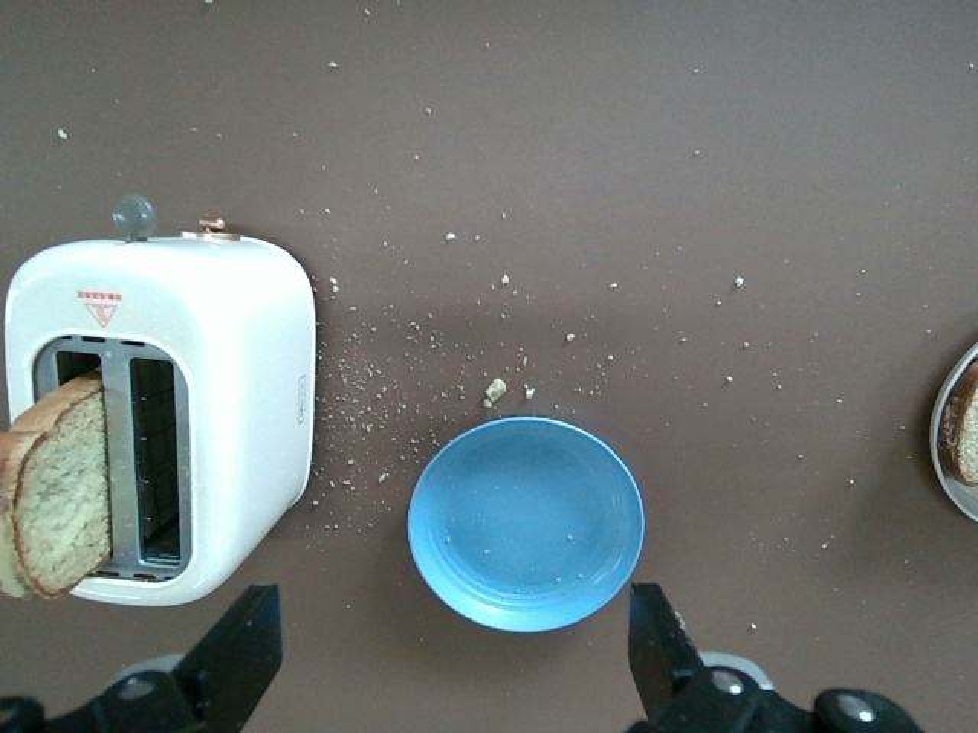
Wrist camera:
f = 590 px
offset from gripper axis to the toaster ... 0.153 metres to the left, 0.076 metres up
lateral correction for the blue plate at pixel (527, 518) ... right
the blue plate along-axis offset from the fingertips ... 0.343 metres
the toaster offset from the fingertips along pointing direction ... 0.164 metres
viewer distance to the bread slice at pixel (55, 530) ... 0.312 metres
L/R offset from the jaws to the bread slice at pixel (55, 530) ... 0.223 metres to the left
